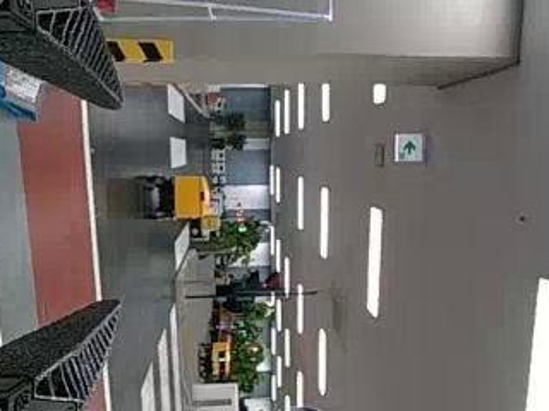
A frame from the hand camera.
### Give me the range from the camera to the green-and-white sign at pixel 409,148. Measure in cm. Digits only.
307.1

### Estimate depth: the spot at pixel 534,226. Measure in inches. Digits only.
78.9

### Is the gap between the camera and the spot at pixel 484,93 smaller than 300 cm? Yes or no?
Yes

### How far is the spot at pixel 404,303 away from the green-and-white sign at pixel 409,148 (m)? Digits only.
1.545

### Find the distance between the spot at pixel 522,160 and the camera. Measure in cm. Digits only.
207.5

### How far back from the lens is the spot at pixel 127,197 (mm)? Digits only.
3932

